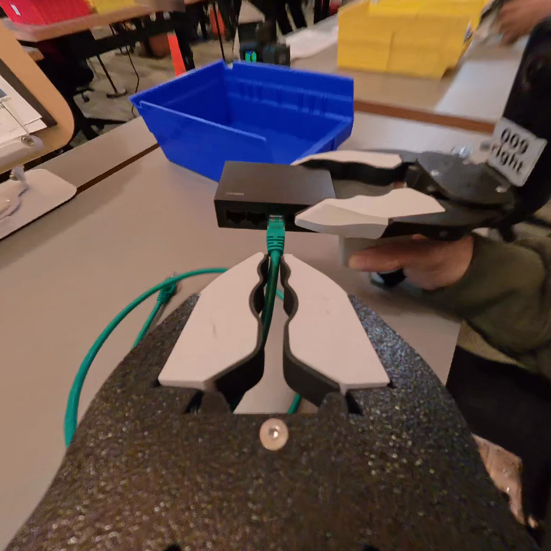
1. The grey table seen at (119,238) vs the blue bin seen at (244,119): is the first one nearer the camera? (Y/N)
Y
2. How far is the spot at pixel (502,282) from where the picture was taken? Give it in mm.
183 millimeters
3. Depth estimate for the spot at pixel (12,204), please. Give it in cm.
38.2 centimeters
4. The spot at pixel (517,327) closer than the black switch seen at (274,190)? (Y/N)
N
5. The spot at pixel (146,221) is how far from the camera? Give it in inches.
13.7 inches
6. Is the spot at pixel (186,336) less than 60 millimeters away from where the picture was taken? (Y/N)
N
